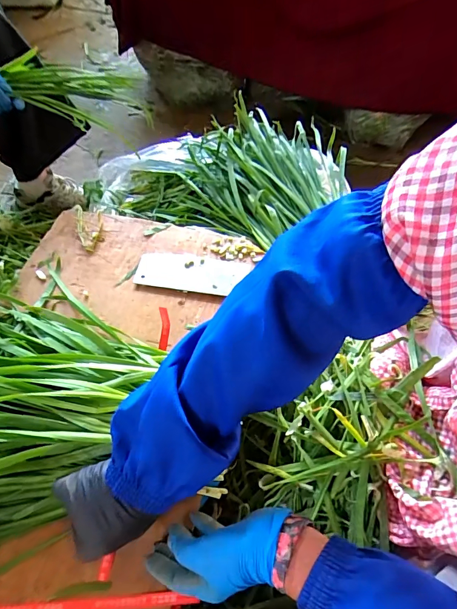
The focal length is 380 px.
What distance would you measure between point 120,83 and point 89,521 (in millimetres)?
768

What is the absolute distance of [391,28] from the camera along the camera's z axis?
1.04 meters

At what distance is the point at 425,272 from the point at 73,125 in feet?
2.74

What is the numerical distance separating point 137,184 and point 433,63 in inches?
38.19

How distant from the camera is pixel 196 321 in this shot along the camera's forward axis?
1.843 ft

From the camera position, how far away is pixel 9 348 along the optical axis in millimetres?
472

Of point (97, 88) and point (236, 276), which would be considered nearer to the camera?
point (236, 276)

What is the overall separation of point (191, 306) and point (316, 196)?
14.17 inches

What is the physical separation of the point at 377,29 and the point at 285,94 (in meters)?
0.36

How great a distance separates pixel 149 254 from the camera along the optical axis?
63.0 cm

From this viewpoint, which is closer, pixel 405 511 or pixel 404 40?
pixel 405 511

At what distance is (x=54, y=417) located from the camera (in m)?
0.39

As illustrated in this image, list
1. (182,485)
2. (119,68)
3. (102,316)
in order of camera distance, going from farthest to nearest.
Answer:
(119,68) > (102,316) > (182,485)

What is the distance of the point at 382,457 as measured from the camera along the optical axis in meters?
0.45

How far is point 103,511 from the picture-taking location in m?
0.33

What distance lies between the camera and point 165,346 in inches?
20.45

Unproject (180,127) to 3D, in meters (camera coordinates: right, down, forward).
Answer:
(-0.171, -0.631, 1.467)

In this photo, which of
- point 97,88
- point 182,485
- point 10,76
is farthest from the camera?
point 97,88

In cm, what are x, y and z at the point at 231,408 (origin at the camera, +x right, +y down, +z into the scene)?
(0.2, 8.8, 31.1)

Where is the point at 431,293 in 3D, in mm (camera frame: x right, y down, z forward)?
(116, -5, 219)

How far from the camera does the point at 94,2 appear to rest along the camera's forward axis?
1.87 meters

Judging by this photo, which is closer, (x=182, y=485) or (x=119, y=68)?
(x=182, y=485)

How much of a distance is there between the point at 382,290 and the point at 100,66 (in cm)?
170.2
